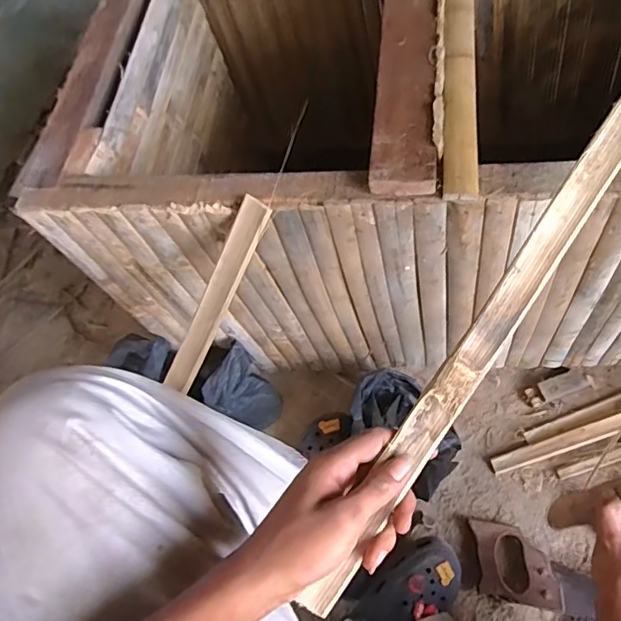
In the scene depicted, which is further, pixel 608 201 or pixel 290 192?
pixel 290 192

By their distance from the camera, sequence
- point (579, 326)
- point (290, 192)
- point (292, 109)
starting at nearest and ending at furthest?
point (290, 192)
point (579, 326)
point (292, 109)

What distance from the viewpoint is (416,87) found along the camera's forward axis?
0.534m

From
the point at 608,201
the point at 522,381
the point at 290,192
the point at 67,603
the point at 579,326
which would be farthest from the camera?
the point at 522,381

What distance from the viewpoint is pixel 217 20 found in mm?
896

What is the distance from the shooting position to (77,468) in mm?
370

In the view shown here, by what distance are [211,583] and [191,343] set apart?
0.946 feet

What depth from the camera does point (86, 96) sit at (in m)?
0.652

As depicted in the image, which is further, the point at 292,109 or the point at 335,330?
the point at 292,109

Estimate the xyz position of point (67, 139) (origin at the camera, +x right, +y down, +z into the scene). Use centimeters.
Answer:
(-23.9, -17.1, 61.9)

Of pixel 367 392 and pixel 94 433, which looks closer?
pixel 94 433

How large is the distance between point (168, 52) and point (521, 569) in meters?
0.824

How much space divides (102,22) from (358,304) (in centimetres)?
44.4

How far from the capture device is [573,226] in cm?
36.6

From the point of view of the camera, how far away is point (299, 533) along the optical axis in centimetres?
32.0

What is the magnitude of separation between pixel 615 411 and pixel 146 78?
0.775 meters

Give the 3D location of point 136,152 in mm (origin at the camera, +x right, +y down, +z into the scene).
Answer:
(-188, -177, 674)

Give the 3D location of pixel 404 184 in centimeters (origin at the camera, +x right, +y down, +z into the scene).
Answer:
(8.9, -11.3, 48.5)

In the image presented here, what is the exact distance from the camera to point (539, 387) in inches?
30.35

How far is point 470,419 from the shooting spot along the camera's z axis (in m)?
0.797

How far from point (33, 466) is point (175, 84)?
21.83 inches

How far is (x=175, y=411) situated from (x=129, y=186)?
234 mm

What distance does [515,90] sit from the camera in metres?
0.905
